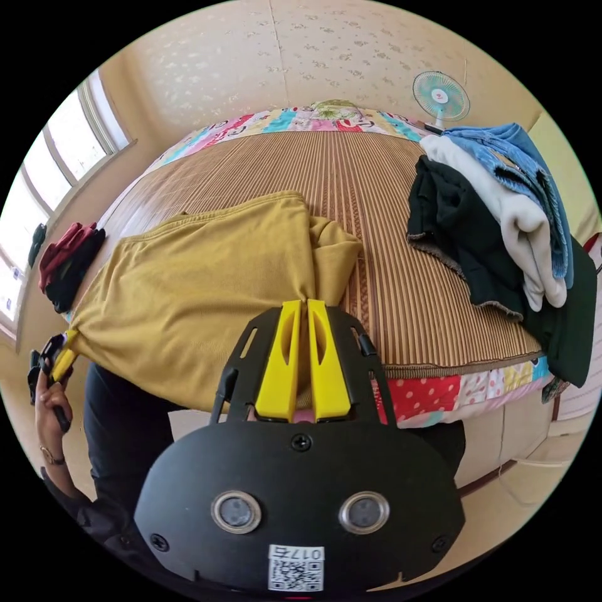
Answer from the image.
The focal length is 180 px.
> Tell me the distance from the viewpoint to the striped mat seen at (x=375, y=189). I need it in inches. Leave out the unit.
11.6
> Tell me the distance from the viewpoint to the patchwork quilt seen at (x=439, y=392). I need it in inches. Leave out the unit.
5.9
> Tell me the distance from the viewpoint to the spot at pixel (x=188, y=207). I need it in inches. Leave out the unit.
13.2
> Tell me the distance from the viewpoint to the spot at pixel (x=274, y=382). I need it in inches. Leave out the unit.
2.8
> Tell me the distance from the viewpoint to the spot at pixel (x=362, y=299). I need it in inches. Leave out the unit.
7.8
